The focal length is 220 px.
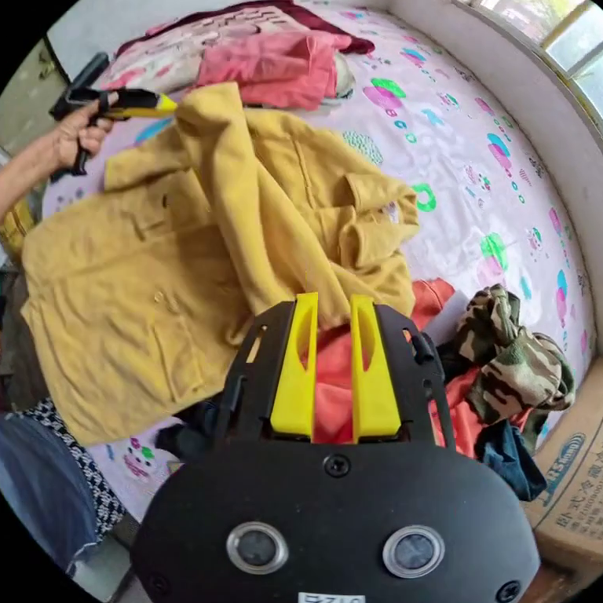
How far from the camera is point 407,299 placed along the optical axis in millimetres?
421

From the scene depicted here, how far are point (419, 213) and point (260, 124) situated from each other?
1.517 ft

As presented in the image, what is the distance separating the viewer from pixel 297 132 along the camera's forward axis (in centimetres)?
38.9

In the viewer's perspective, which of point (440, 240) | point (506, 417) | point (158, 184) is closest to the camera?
point (506, 417)

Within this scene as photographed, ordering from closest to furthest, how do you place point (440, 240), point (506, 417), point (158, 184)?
point (506, 417)
point (158, 184)
point (440, 240)

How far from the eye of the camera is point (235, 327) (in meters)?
0.414

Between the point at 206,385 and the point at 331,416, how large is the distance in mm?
233

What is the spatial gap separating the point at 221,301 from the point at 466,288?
63.0 cm

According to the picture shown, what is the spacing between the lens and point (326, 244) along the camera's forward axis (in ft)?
1.491

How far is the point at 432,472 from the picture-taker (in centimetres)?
3.9

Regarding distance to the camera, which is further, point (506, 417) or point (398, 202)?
point (398, 202)

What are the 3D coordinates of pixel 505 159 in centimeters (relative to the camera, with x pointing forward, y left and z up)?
(59.1, -91.7, 65.5)

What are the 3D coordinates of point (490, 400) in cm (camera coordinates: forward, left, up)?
(30.6, -36.4, -20.2)

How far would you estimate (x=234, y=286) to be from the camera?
0.423 metres

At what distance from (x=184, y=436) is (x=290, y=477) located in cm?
50.1

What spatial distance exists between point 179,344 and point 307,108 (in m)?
0.650

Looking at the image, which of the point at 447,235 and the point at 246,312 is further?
the point at 447,235

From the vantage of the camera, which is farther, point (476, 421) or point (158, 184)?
point (158, 184)

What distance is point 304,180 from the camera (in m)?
0.442

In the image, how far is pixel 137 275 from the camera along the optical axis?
0.403 meters

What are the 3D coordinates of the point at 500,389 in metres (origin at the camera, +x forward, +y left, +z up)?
(0.292, -0.375, -0.178)

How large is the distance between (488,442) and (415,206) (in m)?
0.579

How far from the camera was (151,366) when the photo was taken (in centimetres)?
38.9
